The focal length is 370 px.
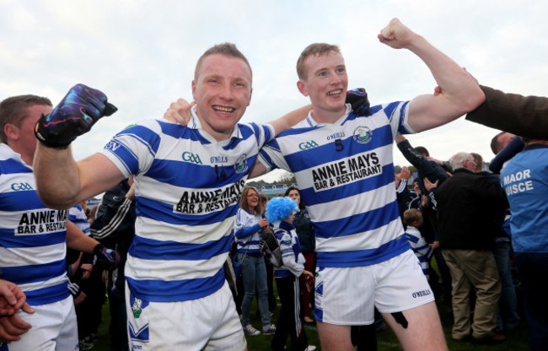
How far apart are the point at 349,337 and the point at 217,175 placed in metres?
1.63

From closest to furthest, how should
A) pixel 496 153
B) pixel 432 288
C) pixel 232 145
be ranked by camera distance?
pixel 232 145 < pixel 496 153 < pixel 432 288

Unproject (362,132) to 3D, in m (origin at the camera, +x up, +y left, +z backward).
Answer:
(0.36, -0.73, -3.09)

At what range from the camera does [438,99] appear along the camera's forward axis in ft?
8.95

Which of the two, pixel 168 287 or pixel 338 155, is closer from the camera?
pixel 168 287

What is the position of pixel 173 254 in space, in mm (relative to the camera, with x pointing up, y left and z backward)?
(-500, 640, -2361)

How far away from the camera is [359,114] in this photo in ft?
10.5

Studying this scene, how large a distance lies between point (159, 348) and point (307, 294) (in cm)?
549

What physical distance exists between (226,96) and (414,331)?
209 centimetres

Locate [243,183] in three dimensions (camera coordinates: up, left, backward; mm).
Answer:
(-60, 231, -2791)

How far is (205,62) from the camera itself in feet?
8.57

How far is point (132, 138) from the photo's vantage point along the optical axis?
218cm

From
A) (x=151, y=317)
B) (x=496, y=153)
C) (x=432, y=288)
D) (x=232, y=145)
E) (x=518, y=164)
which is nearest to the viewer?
(x=151, y=317)

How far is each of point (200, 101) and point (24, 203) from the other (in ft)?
5.56

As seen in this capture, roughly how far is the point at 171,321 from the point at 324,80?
7.14 ft

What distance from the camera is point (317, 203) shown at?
10.2 ft

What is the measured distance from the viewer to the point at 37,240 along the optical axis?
304 cm

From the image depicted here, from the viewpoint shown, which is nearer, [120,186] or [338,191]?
[338,191]

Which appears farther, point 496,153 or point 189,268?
point 496,153

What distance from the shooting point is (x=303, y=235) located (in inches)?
303

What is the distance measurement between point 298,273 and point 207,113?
12.3 feet

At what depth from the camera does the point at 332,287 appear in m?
2.94

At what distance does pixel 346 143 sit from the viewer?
3.09m
